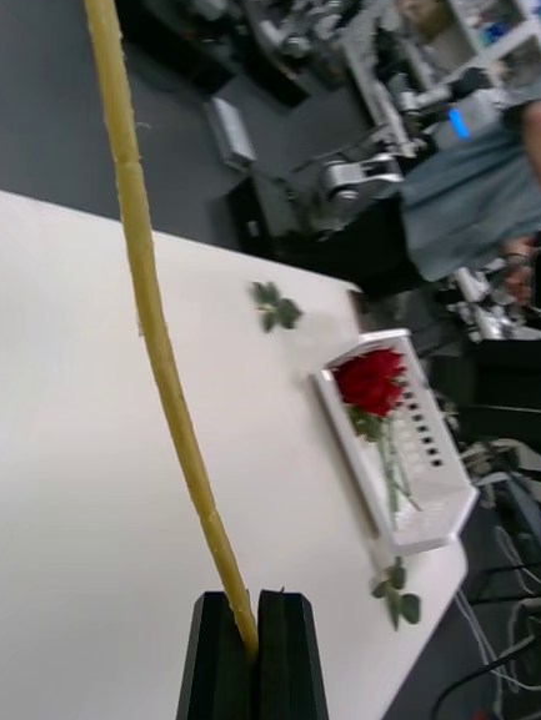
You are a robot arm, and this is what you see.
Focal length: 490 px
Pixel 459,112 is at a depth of 2108 mm.
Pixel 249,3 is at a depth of 3850 mm.
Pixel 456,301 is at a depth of 3926 mm.
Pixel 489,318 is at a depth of 2870 mm.
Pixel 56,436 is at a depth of 448 mm.
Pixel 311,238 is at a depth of 2651 mm.
